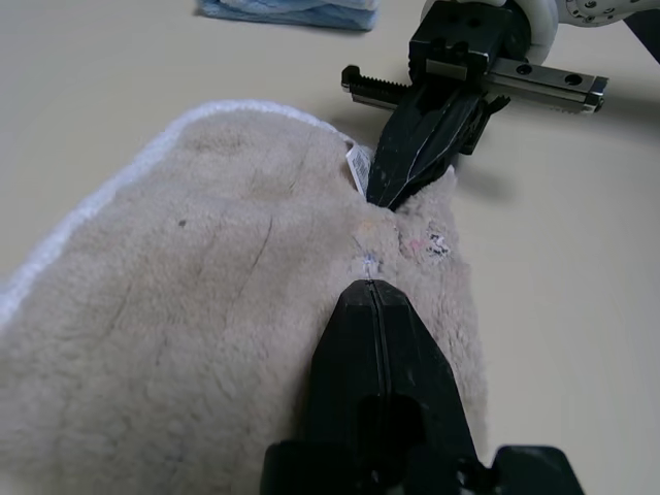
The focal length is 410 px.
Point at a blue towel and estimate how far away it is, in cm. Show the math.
Location: (344, 14)
Edge pixels: (205, 15), (375, 15)
Size in the image = 375 - 205 = 170 px
Real size ~ 15.5 cm
Distance from the camera = focal length * real size / size in the image = 410 * 15.5 / 170 = 37.4 cm
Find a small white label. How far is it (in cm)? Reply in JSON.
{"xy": [361, 157], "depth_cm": 21.2}
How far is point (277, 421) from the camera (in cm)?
13.3
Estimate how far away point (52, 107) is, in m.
0.25
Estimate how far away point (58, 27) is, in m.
0.34
